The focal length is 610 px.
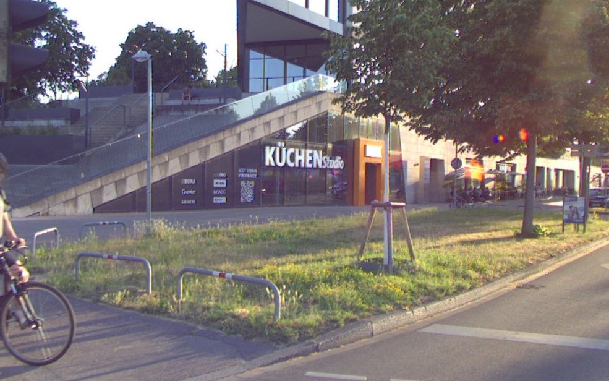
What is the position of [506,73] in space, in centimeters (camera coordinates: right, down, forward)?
(557, -317, 1831)

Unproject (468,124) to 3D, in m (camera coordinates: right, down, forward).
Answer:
(4.57, -1.83, 18.38)

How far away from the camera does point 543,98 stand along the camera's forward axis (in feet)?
59.2

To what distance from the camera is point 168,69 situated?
2774 inches

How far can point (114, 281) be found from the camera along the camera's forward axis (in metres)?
8.20

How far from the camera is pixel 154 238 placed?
528 inches

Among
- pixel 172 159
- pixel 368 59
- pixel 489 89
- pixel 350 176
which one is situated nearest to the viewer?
pixel 368 59

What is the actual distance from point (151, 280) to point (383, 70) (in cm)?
539

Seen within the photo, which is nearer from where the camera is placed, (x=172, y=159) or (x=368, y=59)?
(x=368, y=59)

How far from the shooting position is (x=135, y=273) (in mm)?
8851

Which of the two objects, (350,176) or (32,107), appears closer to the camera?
(32,107)

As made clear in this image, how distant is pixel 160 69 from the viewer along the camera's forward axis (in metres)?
70.2

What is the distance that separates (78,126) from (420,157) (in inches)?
1056

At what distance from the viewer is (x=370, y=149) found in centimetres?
3910

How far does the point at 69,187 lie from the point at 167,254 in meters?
12.8

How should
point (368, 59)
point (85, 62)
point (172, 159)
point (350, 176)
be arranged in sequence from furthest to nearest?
point (85, 62), point (350, 176), point (172, 159), point (368, 59)

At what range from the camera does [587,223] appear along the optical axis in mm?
25406

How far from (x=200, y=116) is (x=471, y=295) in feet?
77.0

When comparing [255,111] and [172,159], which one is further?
[255,111]

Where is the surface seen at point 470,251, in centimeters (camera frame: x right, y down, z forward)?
(345, 125, 1373)

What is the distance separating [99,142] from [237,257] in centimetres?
1801

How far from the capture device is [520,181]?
72.4 m

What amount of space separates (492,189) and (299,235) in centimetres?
4213
